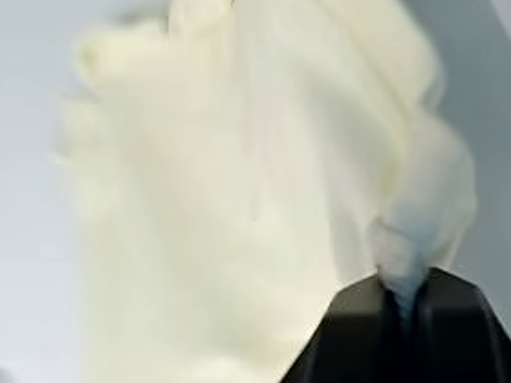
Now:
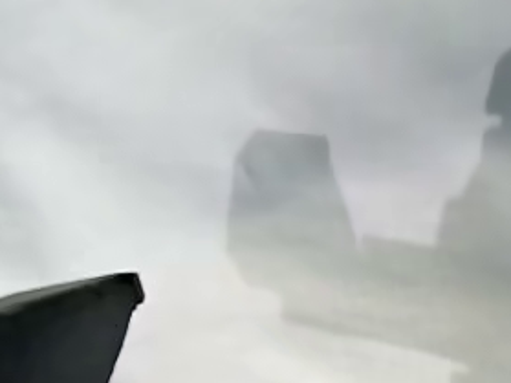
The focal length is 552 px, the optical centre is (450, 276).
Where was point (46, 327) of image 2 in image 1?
on the gripper
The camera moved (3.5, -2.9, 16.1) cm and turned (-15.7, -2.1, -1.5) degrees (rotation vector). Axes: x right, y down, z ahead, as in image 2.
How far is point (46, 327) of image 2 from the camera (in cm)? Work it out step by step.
In image 1: it moves with the camera, so can't triangulate
Depth: about 7.7 cm
